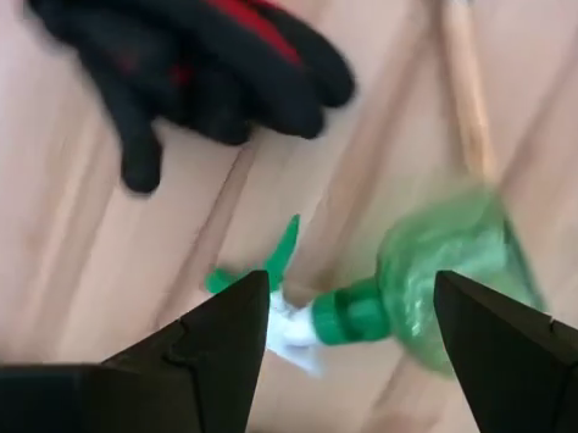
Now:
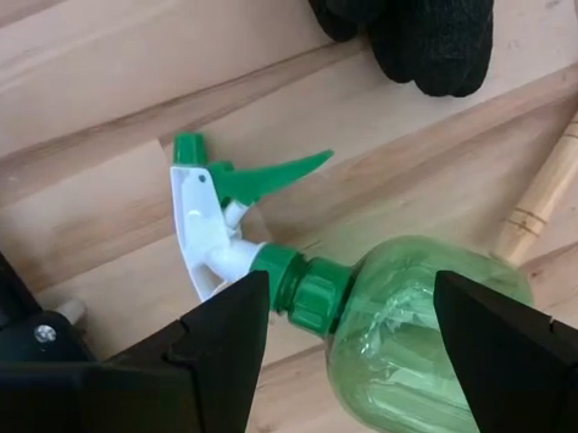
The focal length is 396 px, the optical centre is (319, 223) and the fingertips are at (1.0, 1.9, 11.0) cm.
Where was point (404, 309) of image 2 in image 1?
[420, 282]
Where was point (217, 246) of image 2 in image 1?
[284, 328]
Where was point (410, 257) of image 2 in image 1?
[406, 236]
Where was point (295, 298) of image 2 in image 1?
[356, 325]
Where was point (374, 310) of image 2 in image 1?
[402, 296]
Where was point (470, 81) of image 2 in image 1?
[336, 84]
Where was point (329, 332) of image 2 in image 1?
[392, 331]
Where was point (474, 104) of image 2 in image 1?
[368, 96]
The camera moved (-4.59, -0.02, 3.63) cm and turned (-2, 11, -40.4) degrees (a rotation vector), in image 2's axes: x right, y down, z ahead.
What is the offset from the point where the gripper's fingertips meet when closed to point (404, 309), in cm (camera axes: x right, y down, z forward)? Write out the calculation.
In image 1: (420, 282)
Lens distortion: small
With the camera's turn undone = (420, 282) rotated by (2, -11, 40.4) degrees = (292, 293)
Disparity in x = 292 - 404 = -112 px
Pixels from centre = 292 - 319 = -27 px
Depth = (focal length * move right - pixels from centre * move ahead) / disparity = (396 * (-4.59) - (-27) * 3.63) / (-112) = (-1817.64 - (-98.01)) / (-112) = -1719.63 / (-112) = 15.4 cm
Right of the camera = (x - centre x) * depth / focal length = (404 - 319) * 15.4 / 396 = 3.3 cm
Down from the camera = (y - centre y) * depth / focal length = (309 - 223) * 15.4 / 396 = 3.3 cm
Offset = (right, down, depth) - fingertips = (3.3, 3.3, 15.4) - (1.0, 1.9, 11.0) = (2.3, 1.4, 4.4) cm
Between the fingers? no
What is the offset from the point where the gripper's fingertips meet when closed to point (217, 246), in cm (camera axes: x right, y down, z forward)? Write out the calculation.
In image 1: (284, 328)
Lens distortion: small
With the camera's turn undone = (284, 328) rotated by (2, -11, 40.4) degrees = (153, 243)
Disparity in x = 153 - 217 = -64 px
Pixels from centre = 153 - 319 = -166 px
Depth = (focal length * move right - pixels from centre * move ahead) / disparity = (396 * (-4.59) - (-166) * 3.63) / (-64) = (-1817.64 - (-602.58)) / (-64) = -1215.06 / (-64) = 19.0 cm
Right of the camera = (x - centre x) * depth / focal length = (217 - 319) * 19.0 / 396 = -4.9 cm
Down from the camera = (y - centre y) * depth / focal length = (246 - 223) * 19.0 / 396 = 1.1 cm
Offset = (right, down, depth) - fingertips = (-4.9, 1.1, 19.0) - (1.0, 1.9, 11.0) = (-5.9, -0.8, 8.0) cm
Between the fingers? no
